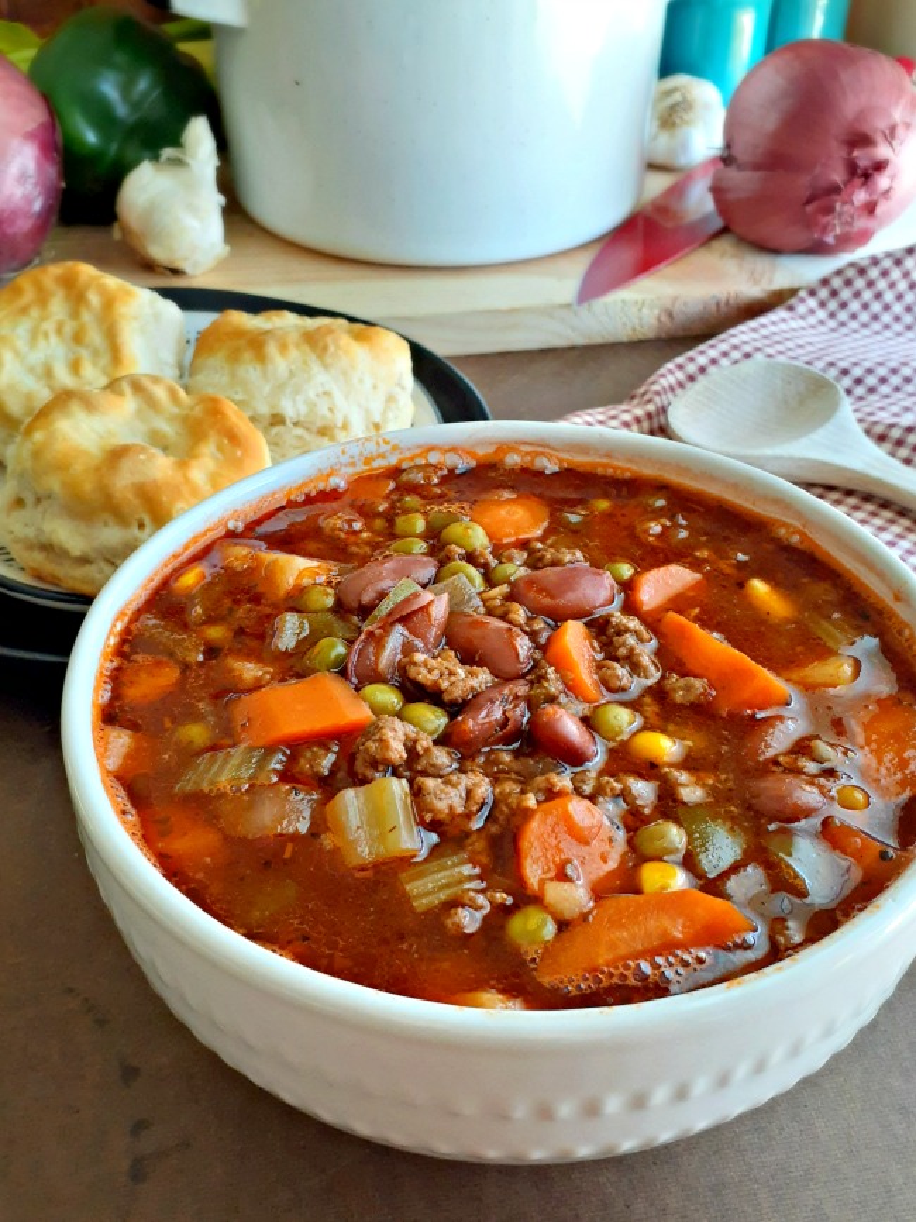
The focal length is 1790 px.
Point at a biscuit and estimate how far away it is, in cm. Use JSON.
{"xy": [306, 375], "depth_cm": 48.3}
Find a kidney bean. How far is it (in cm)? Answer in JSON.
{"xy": [565, 591], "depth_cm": 37.6}
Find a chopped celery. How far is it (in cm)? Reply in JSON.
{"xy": [233, 770], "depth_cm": 34.2}
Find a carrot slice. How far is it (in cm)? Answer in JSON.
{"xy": [640, 932], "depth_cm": 31.0}
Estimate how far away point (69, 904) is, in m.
0.39
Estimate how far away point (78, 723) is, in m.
0.33
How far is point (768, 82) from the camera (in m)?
0.61
